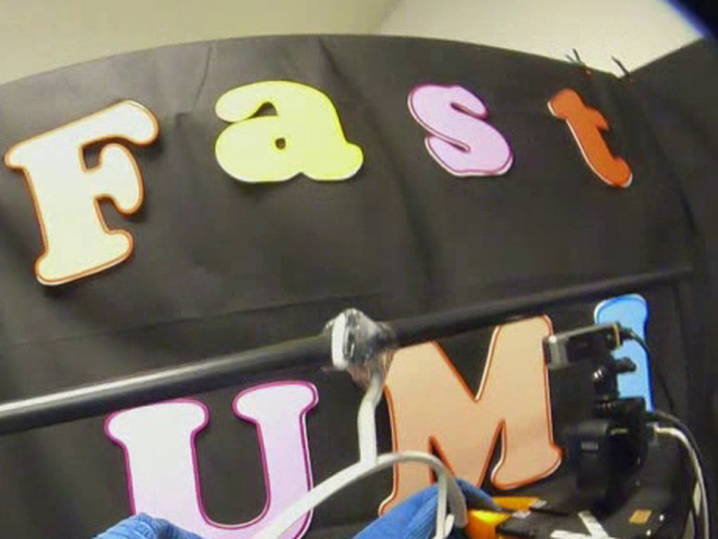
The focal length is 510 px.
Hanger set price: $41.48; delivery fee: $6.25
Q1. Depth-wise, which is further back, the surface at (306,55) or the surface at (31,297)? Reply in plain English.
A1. Of the surface at (306,55) and the surface at (31,297), the camera is farther from the surface at (306,55).

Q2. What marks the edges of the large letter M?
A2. The M has a darker orange outline around its edges.

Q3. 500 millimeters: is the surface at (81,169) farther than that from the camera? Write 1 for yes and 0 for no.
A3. 1

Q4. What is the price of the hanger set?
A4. The hanger set costs $41.48.

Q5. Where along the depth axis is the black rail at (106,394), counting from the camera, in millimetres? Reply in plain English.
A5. The camera's distance to the black rail at (106,394) comes out to 187 millimeters.

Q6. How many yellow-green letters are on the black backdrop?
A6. There is one yellow-green letter on the backdrop.

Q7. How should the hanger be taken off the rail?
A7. Lift its hook up and off gently.

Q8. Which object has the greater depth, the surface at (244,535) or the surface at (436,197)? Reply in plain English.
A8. Seen from the camera, of the surface at (244,535) and the surface at (436,197) the further one is the surface at (436,197).

